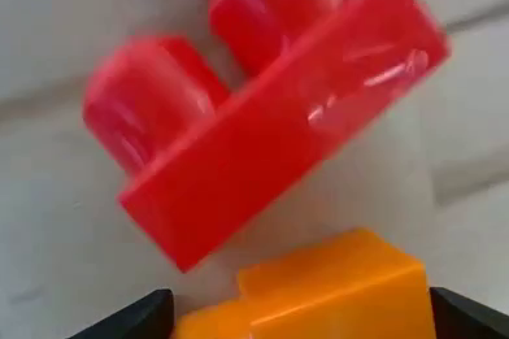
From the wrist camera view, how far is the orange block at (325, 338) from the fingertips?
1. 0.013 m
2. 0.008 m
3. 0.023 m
3
